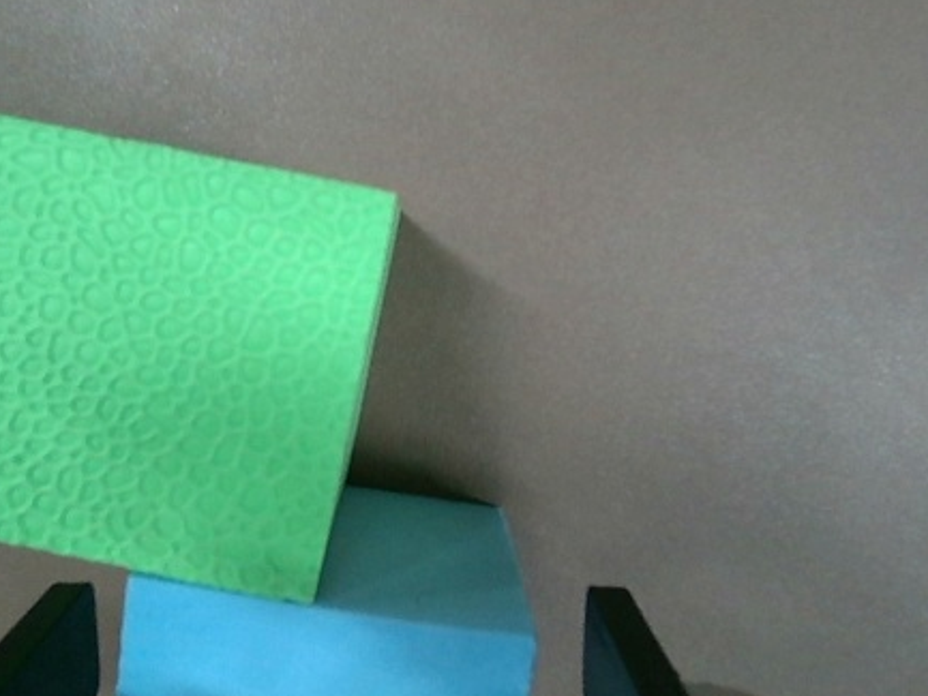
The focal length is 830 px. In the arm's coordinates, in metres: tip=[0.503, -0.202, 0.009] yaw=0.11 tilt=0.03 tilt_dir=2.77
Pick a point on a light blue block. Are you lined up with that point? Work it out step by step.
Light blue block: pixel (322, 690)
Going straight down, the gripper lands at: (340, 640)
Gap right in the image ≈ 0.002 m
Gap up in the image ≈ 0.013 m (measured parallel to the ground, though from here the point appears below the landing spot)
Image right, in the arm's axes = (cos(yaw), sin(yaw)) = (cos(0.11), sin(0.11)) = (0.994, 0.110)
Image up, in the arm's axes = (-sin(yaw), cos(yaw)) = (-0.110, 0.994)
Move = gap right * image right + gap up * image up = 0.002 * (0.994, 0.110) + 0.013 * (-0.110, 0.994) = (0.001, 0.013) m
New position = tip + move = (0.503, -0.202) + (0.001, 0.013) = (0.504, -0.189) m
Length of the move = sqrt(0.001^2 + 0.013^2) = 0.013 m
Lined up (within 0.02 m)? 0.013 < 0.02, so yes
